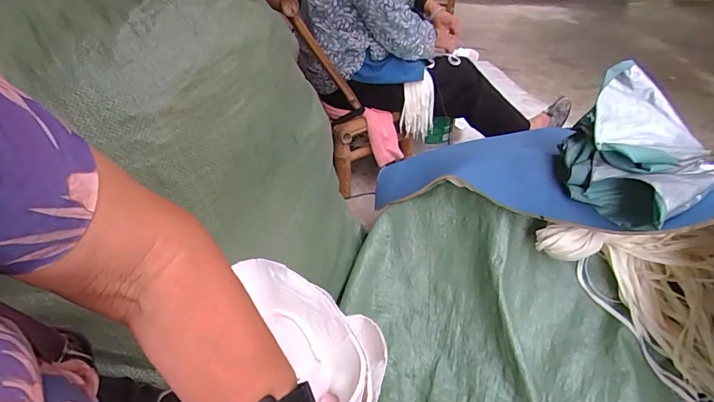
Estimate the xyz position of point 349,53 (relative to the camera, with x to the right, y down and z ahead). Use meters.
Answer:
(-0.019, -0.390, 1.093)

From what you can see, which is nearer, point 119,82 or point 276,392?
point 276,392

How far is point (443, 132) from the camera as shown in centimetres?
145.8

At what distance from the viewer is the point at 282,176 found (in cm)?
58.6

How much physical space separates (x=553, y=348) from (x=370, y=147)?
0.722 meters

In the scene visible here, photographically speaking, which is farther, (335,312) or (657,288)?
(657,288)

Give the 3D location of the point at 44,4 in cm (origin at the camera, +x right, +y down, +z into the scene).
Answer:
(-34.9, -21.9, 46.1)

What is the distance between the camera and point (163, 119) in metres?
0.457

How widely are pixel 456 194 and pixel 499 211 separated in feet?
0.339

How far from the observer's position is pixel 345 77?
1.120 m

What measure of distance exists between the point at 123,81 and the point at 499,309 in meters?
0.660

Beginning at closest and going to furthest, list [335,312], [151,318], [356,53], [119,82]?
[151,318] → [119,82] → [335,312] → [356,53]

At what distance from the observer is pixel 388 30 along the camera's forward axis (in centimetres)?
106.1

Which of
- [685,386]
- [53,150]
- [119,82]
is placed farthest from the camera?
[685,386]

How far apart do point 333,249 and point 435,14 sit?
94.6 centimetres

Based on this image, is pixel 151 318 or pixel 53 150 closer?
pixel 53 150

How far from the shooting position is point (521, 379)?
2.314 feet

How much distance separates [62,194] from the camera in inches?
7.86

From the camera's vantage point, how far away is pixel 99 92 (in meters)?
0.433

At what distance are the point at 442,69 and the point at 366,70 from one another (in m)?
0.291

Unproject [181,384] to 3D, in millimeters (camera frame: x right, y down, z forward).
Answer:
(-108, 113, 254)

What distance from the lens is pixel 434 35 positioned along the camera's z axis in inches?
47.99

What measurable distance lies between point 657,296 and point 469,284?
316 millimetres
